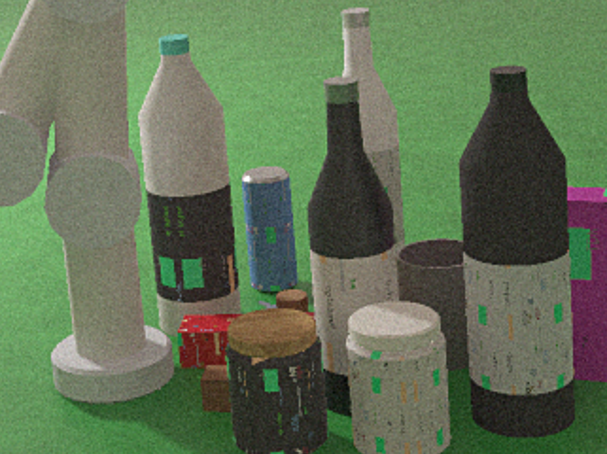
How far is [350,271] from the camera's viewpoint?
127.0 cm

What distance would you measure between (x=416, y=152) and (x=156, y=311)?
64.1 cm

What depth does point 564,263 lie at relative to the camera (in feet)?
4.032

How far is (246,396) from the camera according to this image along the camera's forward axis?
4.028 ft

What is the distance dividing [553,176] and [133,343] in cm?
44.0

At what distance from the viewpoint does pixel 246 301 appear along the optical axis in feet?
5.223

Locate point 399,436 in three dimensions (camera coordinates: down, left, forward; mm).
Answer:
(171, -78, 1212)

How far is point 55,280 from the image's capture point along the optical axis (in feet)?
5.550

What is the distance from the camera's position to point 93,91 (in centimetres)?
129.4

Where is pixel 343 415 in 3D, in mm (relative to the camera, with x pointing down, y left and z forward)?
(168, -35, 1320)

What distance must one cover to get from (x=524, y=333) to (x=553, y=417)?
0.082 m

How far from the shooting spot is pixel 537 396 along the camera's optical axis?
49.15 inches

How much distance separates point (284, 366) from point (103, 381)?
8.97 inches

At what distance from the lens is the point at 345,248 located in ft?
4.145

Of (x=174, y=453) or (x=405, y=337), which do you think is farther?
(x=174, y=453)
